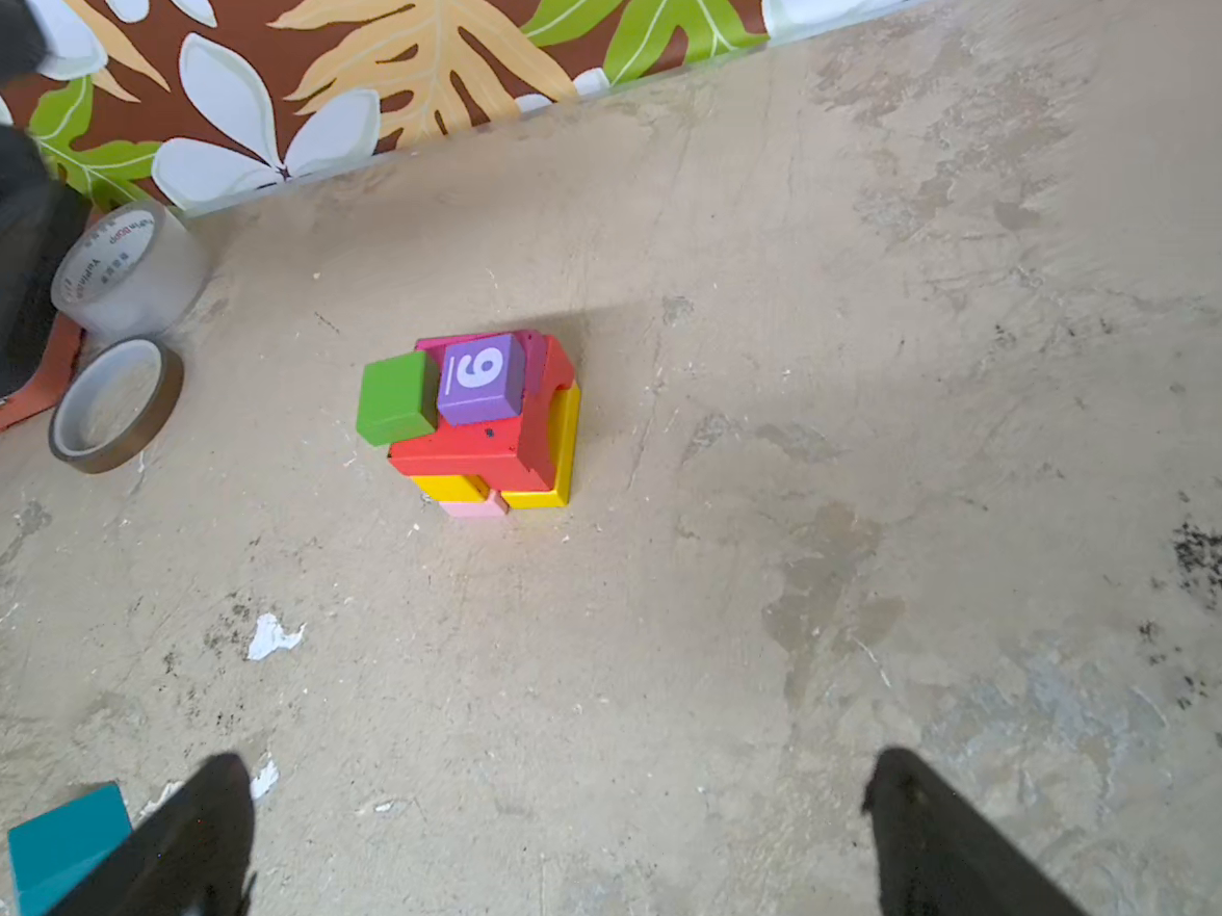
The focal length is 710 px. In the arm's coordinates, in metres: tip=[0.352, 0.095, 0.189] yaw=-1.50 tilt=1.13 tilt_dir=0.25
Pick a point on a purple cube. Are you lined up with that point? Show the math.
Purple cube: pixel (484, 373)
Where the gripper would land if lowered straight down: (738, 881)
Offset right in the picture ≈ -0.062 m
Offset up in the picture ≈ 0.154 m
Picture right, in the arm's axes = (cos(yaw), sin(yaw)) = (cos(-1.50), sin(-1.50)) = (0.071, -0.997)
Picture up, in the arm's axes = (-sin(yaw), cos(yaw)) = (0.997, 0.071)
Move = offset right × picture right + offset up × picture up = -0.062 × (0.071, -0.997) + 0.154 × (0.997, 0.071) = (0.149, 0.073) m
New position = tip + move = (0.352, 0.095) + (0.149, 0.073) = (0.501, 0.168) m
Distance to move = √(0.149² + 0.073²) = 0.166 m
Lined up (within 0.02 m)? 0.166 ≥ 0.02, so no
